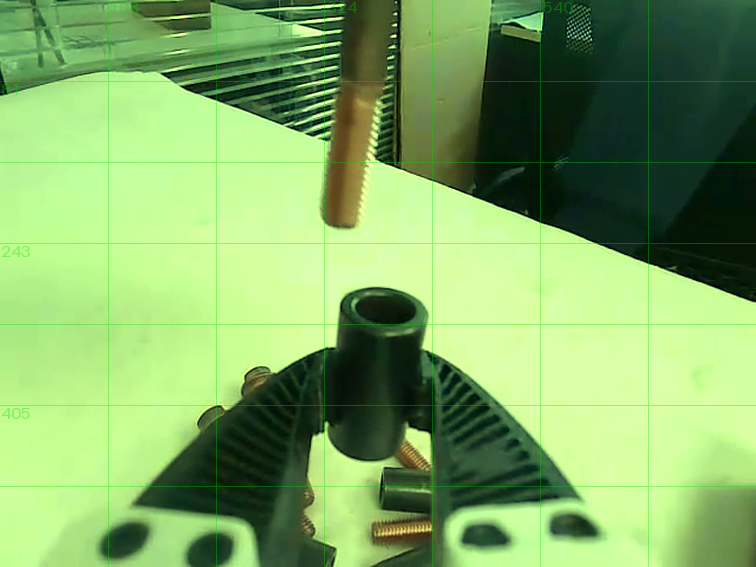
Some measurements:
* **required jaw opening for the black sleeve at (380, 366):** 20 millimetres.
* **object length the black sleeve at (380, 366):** 42 millimetres.
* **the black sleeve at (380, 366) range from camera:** 116 millimetres.
